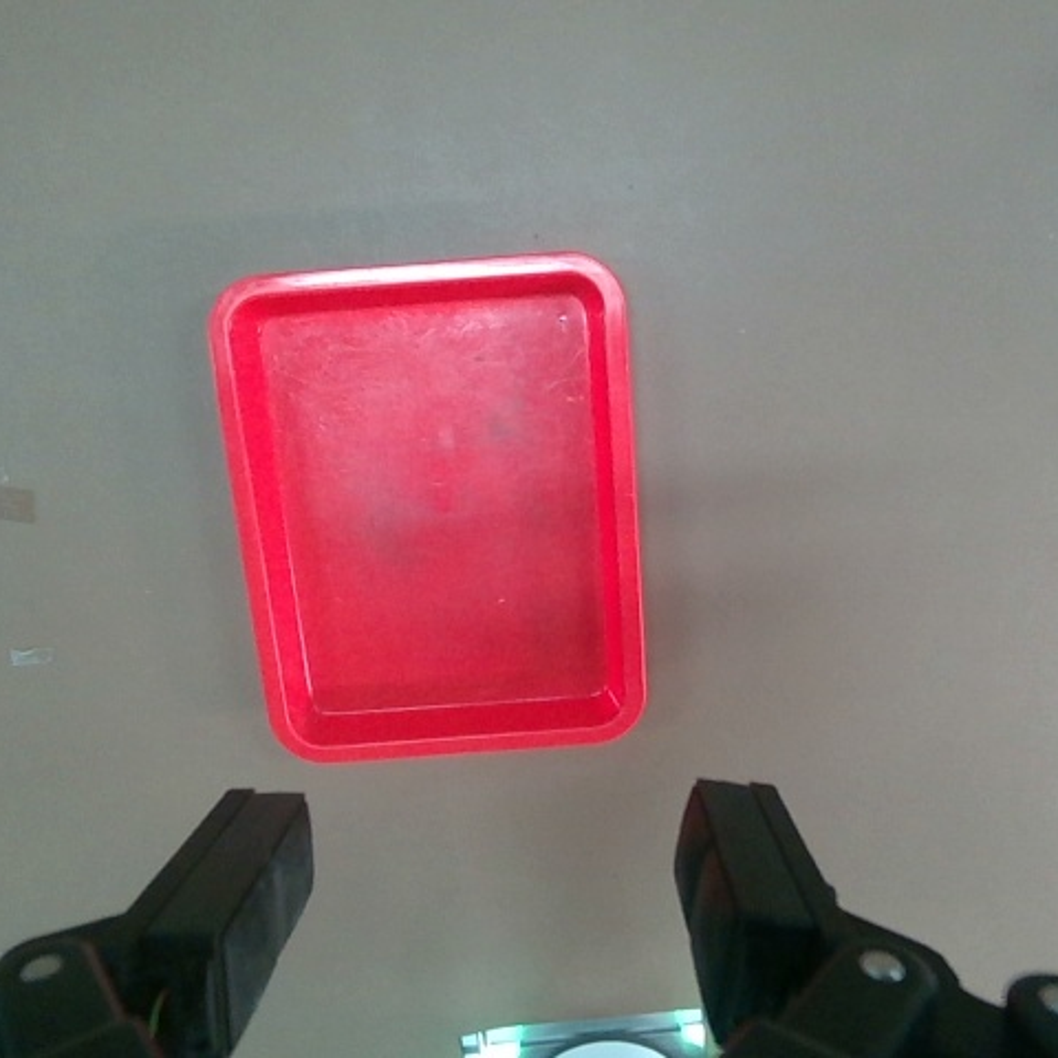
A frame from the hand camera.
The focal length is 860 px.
width of the red tray in scene (cm)	26.2
